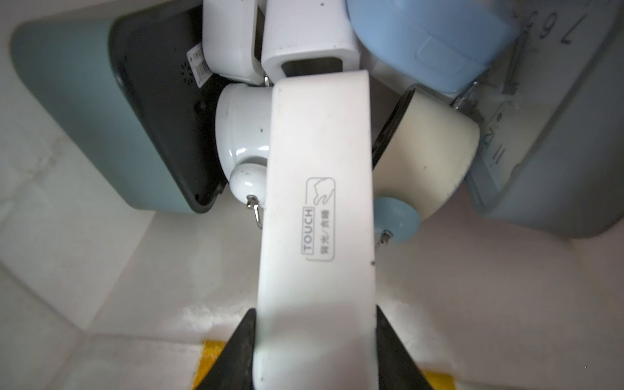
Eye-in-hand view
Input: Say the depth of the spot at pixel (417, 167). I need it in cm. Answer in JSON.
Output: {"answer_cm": 12.7}
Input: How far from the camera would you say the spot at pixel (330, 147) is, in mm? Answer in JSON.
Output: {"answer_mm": 94}
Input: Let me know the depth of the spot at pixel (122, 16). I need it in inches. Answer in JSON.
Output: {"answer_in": 3.4}
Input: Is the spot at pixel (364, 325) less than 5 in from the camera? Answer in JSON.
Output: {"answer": true}
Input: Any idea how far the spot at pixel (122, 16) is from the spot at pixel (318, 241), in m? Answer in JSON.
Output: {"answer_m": 0.114}
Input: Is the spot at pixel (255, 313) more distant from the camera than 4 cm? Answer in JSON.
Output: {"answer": true}
